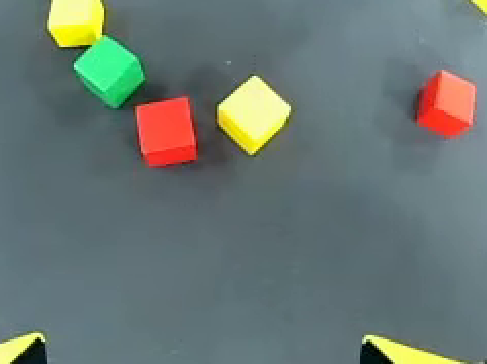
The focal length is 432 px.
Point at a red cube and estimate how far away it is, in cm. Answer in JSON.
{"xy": [166, 130], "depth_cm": 24.0}
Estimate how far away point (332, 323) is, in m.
0.242
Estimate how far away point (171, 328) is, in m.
0.245
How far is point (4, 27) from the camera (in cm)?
29.5
